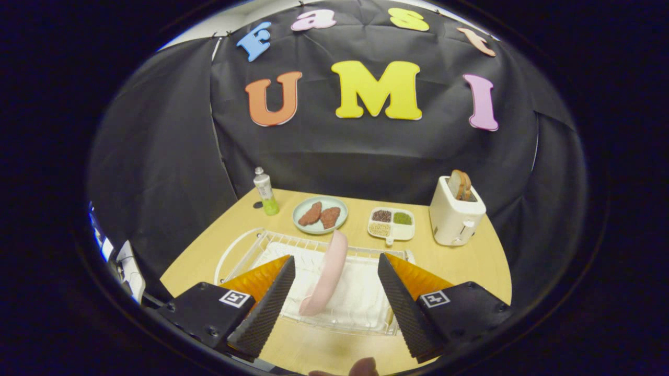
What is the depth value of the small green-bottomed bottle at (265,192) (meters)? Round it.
Approx. 0.56 meters

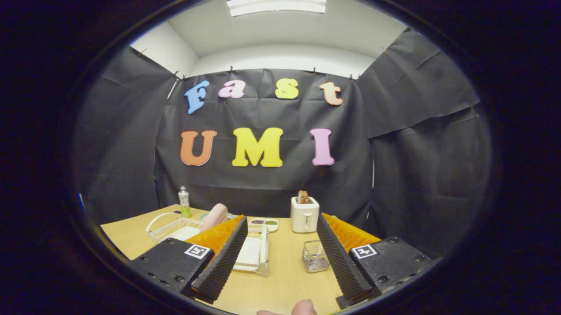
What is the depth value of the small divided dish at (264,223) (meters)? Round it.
Approx. 0.64 meters

